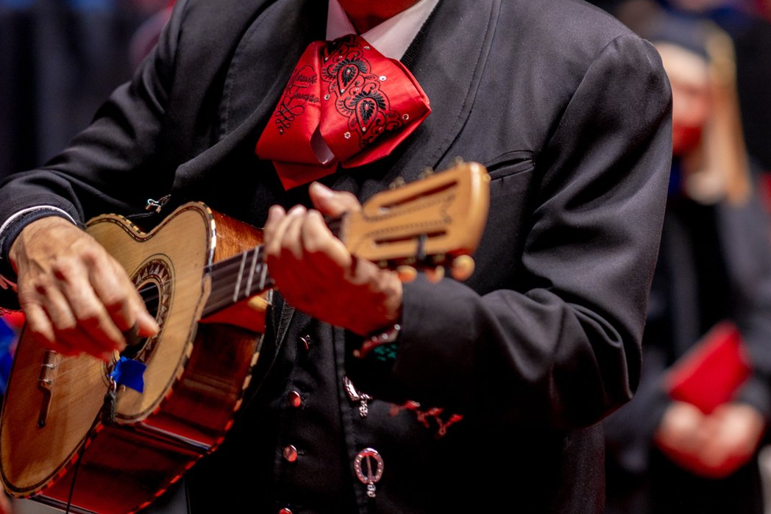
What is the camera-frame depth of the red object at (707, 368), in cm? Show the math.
Edges: (670, 398), (739, 332)
Physical span parallel to the image plane ≈ 31.9 cm
Span in pixels = sqrt((739 - 670)^2 + (398 - 332)^2) = 95 px
Focal length ≈ 2510 px
Depth = focal length * physical span / span in pixels = 2510 * 31.9 / 95 = 842.8 cm
